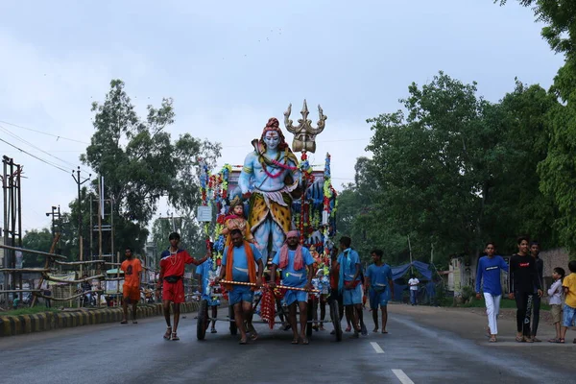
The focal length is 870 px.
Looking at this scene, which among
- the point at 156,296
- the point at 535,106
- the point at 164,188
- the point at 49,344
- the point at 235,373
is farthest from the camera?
the point at 164,188

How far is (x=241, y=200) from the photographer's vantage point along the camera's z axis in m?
15.2

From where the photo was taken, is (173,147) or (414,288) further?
(173,147)

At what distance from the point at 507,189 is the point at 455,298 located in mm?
7445

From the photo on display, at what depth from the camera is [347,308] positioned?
54.4 feet

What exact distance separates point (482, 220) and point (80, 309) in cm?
2813

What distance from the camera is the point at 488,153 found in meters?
44.7

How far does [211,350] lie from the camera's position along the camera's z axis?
494 inches

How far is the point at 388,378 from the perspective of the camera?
9.33 metres

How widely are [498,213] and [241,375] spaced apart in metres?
37.9

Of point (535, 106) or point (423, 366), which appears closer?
point (423, 366)

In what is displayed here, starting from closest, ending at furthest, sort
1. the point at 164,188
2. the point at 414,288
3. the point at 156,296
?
the point at 156,296, the point at 414,288, the point at 164,188

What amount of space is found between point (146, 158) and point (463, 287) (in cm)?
2672

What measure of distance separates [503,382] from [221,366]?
10.9ft

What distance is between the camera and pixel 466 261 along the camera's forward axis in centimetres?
5284

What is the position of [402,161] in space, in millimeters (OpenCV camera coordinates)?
(6093, -1606, 46188)

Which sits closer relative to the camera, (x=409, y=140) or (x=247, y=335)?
(x=247, y=335)

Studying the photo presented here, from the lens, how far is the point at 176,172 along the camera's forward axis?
65.1m

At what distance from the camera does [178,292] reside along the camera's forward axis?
50.0 feet

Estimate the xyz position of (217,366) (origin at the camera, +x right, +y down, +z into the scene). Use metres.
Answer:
(-0.84, 2.08, 10.40)

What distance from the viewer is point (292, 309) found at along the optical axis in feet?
45.0

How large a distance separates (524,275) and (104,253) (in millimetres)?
58052

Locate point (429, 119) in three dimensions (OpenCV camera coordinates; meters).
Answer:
(7.51, -3.84, 46.12)
